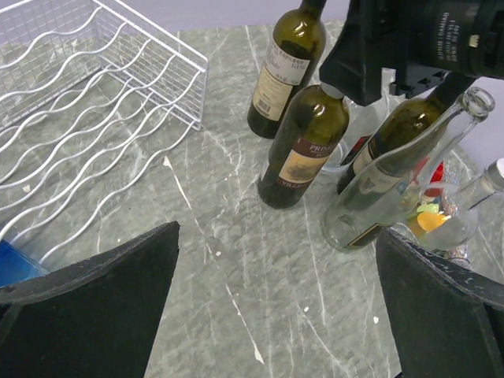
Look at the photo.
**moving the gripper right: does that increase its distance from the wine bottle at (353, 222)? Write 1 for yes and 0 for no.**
0

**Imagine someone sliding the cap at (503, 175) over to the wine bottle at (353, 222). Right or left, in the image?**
left

